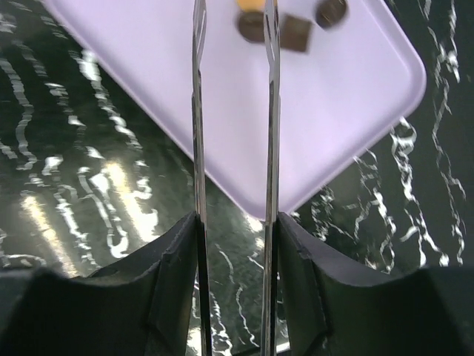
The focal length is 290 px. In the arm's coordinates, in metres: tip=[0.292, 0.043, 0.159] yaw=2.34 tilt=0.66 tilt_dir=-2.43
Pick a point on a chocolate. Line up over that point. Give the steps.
Chocolate: pixel (331, 11)
Where the gripper would land: (231, 169)
Gap right in the picture ≈ 0.088 m
Gap up in the picture ≈ 0.141 m
Picture right, in the arm's axes = (cos(yaw), sin(yaw)) = (cos(2.34), sin(2.34)) = (-0.696, 0.718)
Picture up, in the arm's axes = (-sin(yaw), cos(yaw)) = (-0.718, -0.696)
Move = gap right · picture right + gap up · picture up = 0.088 · (-0.696, 0.718) + 0.141 · (-0.718, -0.696) = (-0.162, -0.035) m
New position = tip + move = (0.292, 0.043) + (-0.162, -0.035) = (0.130, 0.008) m
Distance to move = √((-0.162)² + (-0.035)²) = 0.166 m
Already lined up (within 0.02 m)? 0.166 ≥ 0.02, so no
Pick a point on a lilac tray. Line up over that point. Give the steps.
Lilac tray: pixel (359, 79)
Where the gripper would land: (231, 169)
Gap right in the picture ≈ 0.124 m
Gap up in the picture ≈ 0.087 m
Picture right, in the arm's axes = (cos(yaw), sin(yaw)) = (cos(2.34), sin(2.34)) = (-0.696, 0.718)
Picture up, in the arm's axes = (-sin(yaw), cos(yaw)) = (-0.718, -0.696)
Move = gap right · picture right + gap up · picture up = 0.124 · (-0.696, 0.718) + 0.087 · (-0.718, -0.696) = (-0.149, 0.028) m
New position = tip + move = (0.292, 0.043) + (-0.149, 0.028) = (0.143, 0.071) m
Distance to move = √((-0.149)² + 0.028²) = 0.152 m
Already lined up (within 0.02 m)? 0.152 ≥ 0.02, so no
